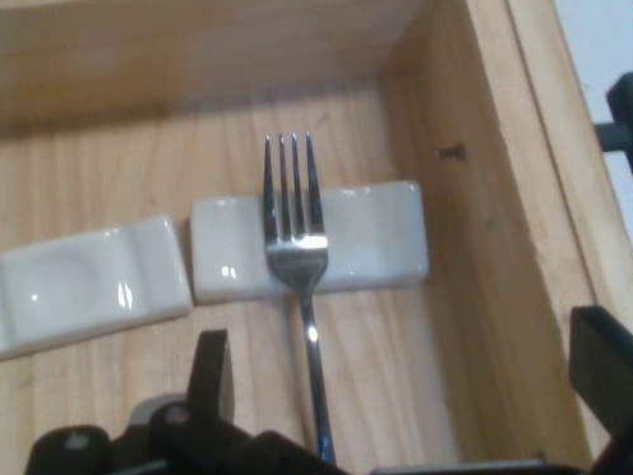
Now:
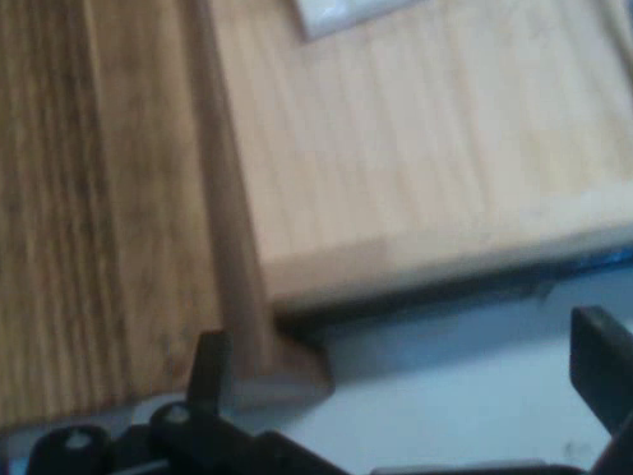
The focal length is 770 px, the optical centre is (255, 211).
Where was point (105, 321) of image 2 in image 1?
out of view
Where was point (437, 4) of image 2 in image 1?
[119, 342]
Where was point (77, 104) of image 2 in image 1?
out of view
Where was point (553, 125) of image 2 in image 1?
out of view
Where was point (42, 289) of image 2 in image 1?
out of view
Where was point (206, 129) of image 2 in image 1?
out of view
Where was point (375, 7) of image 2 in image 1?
[43, 341]
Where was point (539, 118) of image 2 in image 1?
out of view
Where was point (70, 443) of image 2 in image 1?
on the gripper
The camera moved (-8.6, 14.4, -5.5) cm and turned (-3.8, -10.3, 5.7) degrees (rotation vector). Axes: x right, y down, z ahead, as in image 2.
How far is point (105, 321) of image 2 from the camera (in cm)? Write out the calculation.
In image 1: out of view, so can't triangulate
Depth by eye ≈ 27.1 cm
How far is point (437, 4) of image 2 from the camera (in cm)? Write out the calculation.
In image 1: (119, 342)
Lens distortion: small
With the camera's turn undone = (119, 342) rotated by (3.8, 10.3, -5.7) degrees = (270, 294)
Shift in y = 294 - 4 = 290 px
Pixels from centre = 294 - 211 = 83 px
Depth = (focal length * move down - pixels from centre * move ahead) / shift = (770 * 14.4 - 83 * (-5.5)) / 290 = (11088 - (-456.5)) / 290 = 11544.5 / 290 = 39.8 cm
